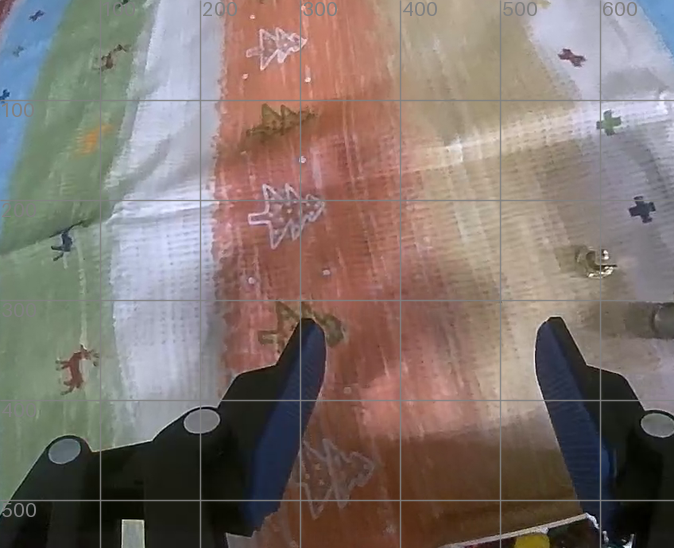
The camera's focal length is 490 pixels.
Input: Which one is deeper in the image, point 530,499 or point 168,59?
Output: Point 168,59.
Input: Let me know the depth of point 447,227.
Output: Roughly 244 mm.
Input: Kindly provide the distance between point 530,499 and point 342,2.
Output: Roughly 331 mm.
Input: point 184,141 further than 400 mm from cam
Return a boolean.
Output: False
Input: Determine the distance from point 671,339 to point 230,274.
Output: Roughly 227 mm.
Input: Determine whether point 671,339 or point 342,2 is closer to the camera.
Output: Point 671,339.
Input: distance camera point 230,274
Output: Roughly 252 mm.
